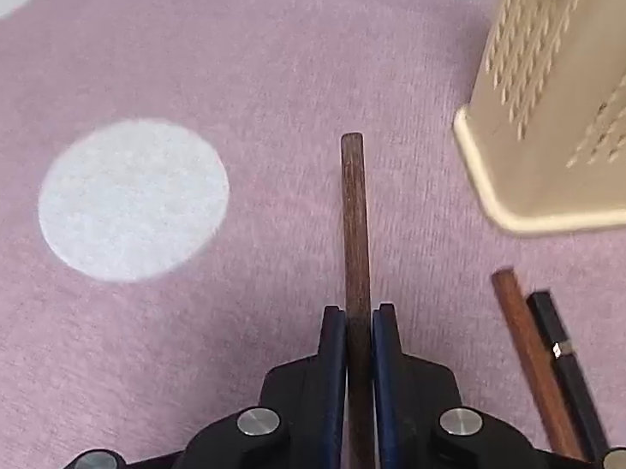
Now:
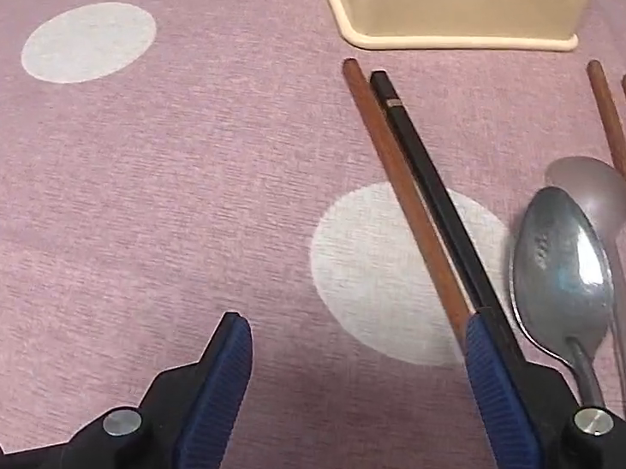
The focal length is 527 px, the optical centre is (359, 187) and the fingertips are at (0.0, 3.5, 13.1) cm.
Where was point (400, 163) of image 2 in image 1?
[571, 441]
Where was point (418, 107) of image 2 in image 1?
[582, 338]
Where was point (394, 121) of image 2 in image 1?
[563, 377]
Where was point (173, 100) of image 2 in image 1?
[270, 333]
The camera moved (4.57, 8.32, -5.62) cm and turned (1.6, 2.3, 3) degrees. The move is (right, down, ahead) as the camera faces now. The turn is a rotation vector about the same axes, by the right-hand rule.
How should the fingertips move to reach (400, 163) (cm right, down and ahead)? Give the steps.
Match in image 1: (571, 441)
Lens distortion: too large to triangulate
Estimated depth ≈ 18.6 cm
Right of the camera = (x - centre x) · depth / focal length = (400 - 359) · 18.6 / 527 = 1.4 cm
Down from the camera = (y - centre y) · depth / focal length = (163 - 187) · 18.6 / 527 = -0.8 cm
From the fingertips = (right, down, depth) - fingertips = (1.4, -0.8, 18.6) - (0.0, 3.5, 13.1) = (1.4, -4.3, 5.5) cm
Between the fingers? no
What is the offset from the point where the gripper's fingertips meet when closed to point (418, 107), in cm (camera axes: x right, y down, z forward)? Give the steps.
Match in image 1: (582, 338)
Lens distortion: large, but it mostly cancels out here
Corrected for the turn = (582, 338) rotated by (-1.6, -2.3, -3) degrees = (567, 340)
Shift in y = 340 - 107 = 233 px
Pixels from centre = 340 - 187 = 153 px
Depth = (focal length · move down - pixels from centre · move ahead) / shift = (527 · 8.32 - 153 · (-5.62)) / 233 = (4384.64 - (-859.86)) / 233 = 5244.5 / 233 = 22.5 cm
Right of the camera = (x - centre x) · depth / focal length = (418 - 359) · 22.5 / 527 = 2.5 cm
Down from the camera = (y - centre y) · depth / focal length = (107 - 187) · 22.5 / 527 = -3.4 cm
From the fingertips = (right, down, depth) - fingertips = (2.5, -3.4, 22.5) - (0.0, 3.5, 13.1) = (2.5, -6.9, 9.4) cm
Between the fingers? no
